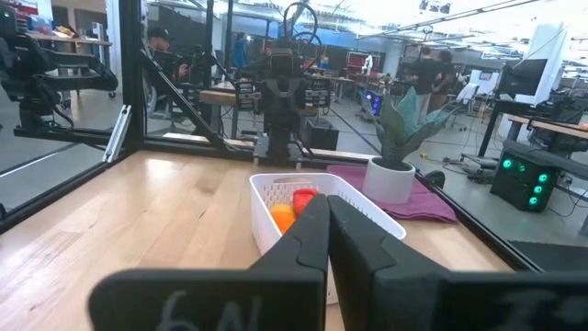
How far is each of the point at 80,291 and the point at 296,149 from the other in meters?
0.558

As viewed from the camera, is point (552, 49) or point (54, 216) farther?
point (552, 49)

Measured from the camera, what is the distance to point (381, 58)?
451.9cm

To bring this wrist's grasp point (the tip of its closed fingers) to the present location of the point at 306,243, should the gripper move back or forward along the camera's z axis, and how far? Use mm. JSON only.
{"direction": "back", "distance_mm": 40}

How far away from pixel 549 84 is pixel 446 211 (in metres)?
3.969

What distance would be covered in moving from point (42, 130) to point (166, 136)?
0.277 meters

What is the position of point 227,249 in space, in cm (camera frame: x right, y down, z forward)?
(-8.9, 11.7, 40.9)

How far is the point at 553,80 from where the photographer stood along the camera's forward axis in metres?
3.362

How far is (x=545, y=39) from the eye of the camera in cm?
344.0

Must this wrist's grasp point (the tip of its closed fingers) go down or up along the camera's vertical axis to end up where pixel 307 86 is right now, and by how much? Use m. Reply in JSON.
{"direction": "up", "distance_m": 0.174}

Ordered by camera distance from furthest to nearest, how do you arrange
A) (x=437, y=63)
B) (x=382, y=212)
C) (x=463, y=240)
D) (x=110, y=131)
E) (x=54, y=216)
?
(x=437, y=63), (x=110, y=131), (x=463, y=240), (x=54, y=216), (x=382, y=212)

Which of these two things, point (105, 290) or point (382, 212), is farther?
point (382, 212)

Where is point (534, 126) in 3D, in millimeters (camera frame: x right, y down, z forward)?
(2522, -389, 3092)

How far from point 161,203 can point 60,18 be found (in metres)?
4.585

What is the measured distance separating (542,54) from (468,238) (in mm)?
4130

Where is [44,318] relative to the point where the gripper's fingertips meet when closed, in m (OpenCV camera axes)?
(-0.236, 0.122, 0.161)

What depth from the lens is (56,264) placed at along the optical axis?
0.339m

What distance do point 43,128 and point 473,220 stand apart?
96.4cm

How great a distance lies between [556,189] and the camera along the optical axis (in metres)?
3.105

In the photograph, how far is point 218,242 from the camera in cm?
42.2

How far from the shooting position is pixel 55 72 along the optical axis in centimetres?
69.8

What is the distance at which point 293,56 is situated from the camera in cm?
60.6

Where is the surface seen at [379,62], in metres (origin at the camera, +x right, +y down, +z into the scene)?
(1.327, -1.545, 4.539)

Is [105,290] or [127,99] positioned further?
[127,99]

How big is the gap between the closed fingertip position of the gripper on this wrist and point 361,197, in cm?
31.7

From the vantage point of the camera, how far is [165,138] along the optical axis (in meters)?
0.770

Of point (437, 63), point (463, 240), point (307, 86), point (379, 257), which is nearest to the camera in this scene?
point (379, 257)
